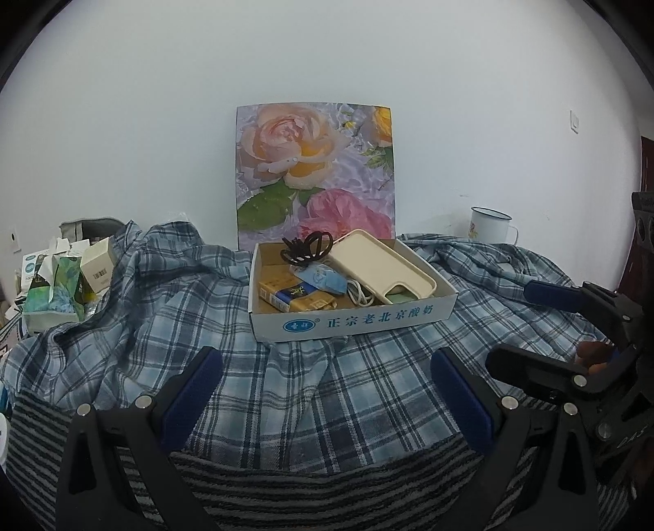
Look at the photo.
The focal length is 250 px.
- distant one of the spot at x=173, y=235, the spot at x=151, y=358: the spot at x=173, y=235
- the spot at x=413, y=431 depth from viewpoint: 159 millimeters
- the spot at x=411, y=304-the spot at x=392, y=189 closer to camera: the spot at x=411, y=304
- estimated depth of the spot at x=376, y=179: 437 millimeters
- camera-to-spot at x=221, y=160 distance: 414 millimeters
